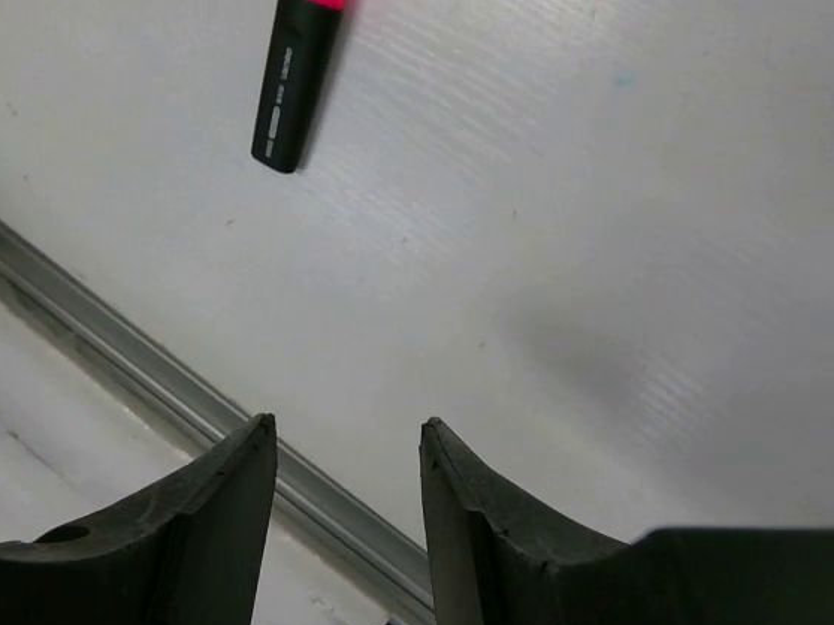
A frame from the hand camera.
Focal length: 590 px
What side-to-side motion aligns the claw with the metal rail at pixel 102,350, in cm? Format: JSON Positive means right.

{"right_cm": -18.5}

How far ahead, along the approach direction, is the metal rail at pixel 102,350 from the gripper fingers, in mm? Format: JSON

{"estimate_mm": 186}

